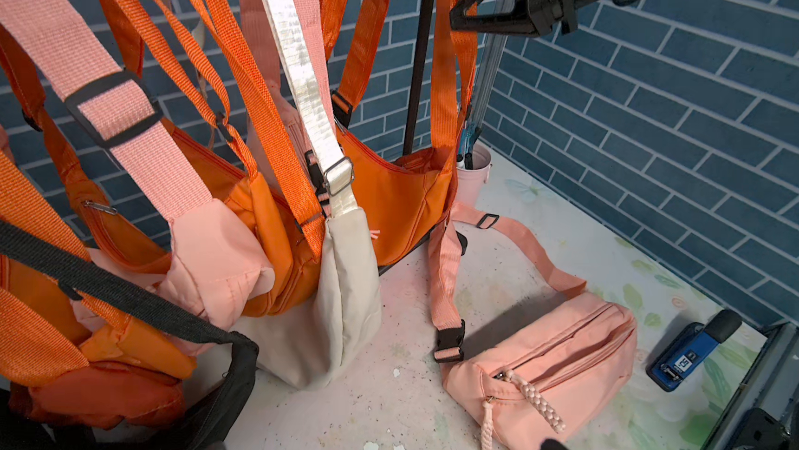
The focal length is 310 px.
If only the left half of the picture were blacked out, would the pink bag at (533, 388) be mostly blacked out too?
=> no
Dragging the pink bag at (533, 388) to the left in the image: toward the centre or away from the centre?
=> toward the centre
